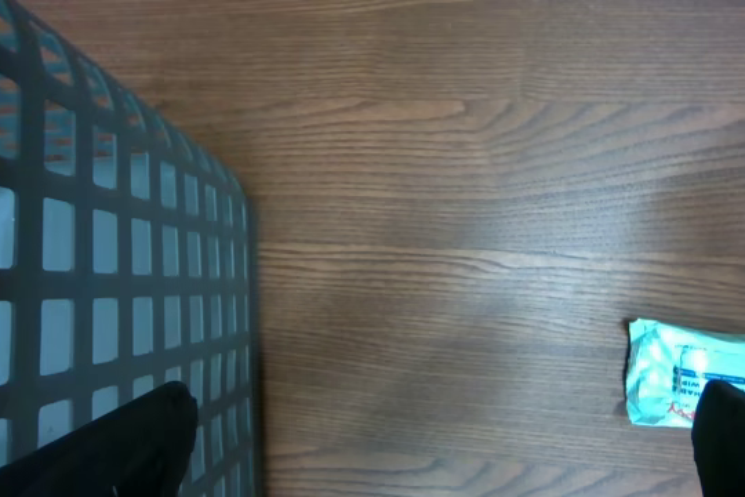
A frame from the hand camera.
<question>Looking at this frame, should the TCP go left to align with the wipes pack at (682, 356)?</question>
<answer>no</answer>
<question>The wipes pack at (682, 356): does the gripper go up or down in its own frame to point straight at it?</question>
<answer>down</answer>
